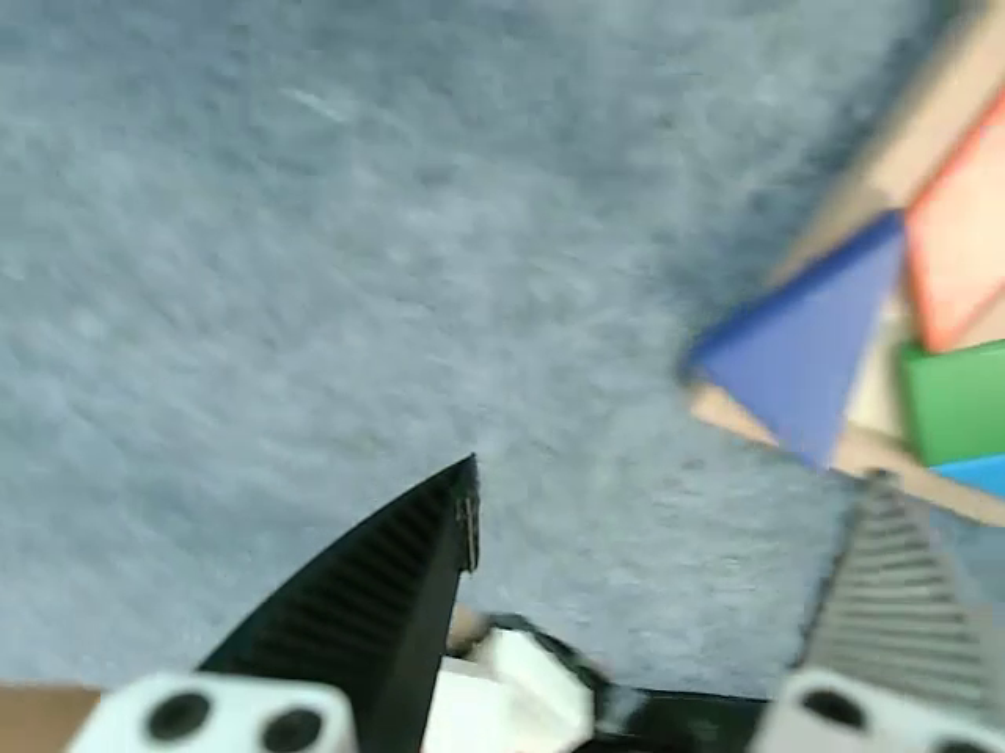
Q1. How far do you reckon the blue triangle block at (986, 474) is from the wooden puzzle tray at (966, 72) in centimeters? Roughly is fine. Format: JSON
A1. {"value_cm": 10}

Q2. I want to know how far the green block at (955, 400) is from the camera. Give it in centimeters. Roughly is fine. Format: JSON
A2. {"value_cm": 16}

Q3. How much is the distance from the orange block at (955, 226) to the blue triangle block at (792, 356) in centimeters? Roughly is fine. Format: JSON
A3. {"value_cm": 4}

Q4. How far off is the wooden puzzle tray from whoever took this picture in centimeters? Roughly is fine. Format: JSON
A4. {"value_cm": 12}

